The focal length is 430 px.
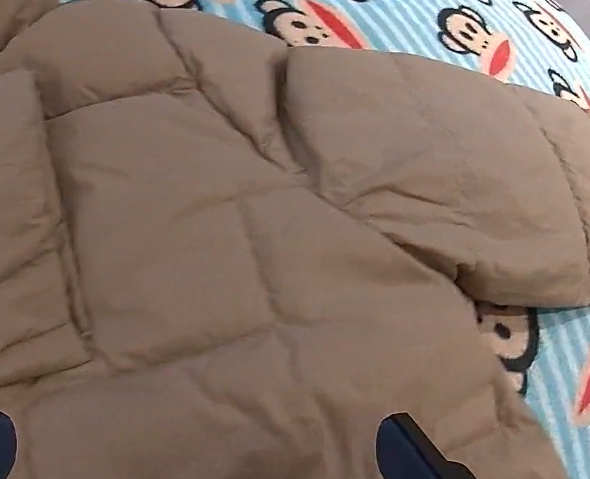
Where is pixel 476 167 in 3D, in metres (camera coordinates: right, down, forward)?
(0.098, -0.040, 0.216)

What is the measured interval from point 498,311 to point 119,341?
19.2 cm

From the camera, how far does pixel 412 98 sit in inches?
9.24

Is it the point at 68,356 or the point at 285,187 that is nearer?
the point at 68,356

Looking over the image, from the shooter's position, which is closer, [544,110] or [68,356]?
[68,356]

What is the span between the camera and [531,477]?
152mm

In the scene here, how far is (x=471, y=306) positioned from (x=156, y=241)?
0.138 m

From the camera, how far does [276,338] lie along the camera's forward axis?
0.149m

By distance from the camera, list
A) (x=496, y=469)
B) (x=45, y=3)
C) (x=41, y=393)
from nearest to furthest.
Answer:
(x=41, y=393) → (x=496, y=469) → (x=45, y=3)

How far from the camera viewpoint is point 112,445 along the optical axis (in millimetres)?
120

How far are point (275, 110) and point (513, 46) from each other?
0.272 metres

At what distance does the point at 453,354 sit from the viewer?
167mm

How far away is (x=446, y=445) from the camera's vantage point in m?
0.149

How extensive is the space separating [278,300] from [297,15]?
23.0cm

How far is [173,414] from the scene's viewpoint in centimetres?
12.9

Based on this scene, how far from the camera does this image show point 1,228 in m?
0.138

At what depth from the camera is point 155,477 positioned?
11.9 centimetres

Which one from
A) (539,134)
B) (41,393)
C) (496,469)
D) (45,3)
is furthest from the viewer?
(539,134)

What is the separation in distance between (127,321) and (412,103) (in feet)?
0.615

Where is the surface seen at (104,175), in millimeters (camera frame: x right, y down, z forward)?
(-78, -28, 167)

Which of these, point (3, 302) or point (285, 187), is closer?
point (3, 302)

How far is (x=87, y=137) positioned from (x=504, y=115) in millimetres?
244

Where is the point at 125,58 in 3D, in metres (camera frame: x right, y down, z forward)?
(-0.080, -0.094, 0.193)
